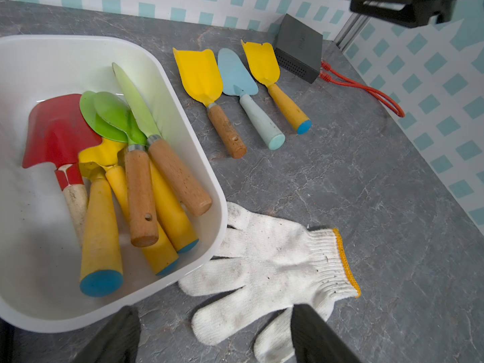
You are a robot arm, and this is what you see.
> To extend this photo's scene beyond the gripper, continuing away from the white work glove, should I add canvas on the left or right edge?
Left
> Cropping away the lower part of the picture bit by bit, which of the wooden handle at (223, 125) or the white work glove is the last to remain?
The wooden handle
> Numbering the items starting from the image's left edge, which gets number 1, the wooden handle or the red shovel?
The red shovel
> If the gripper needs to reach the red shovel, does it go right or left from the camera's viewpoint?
Left
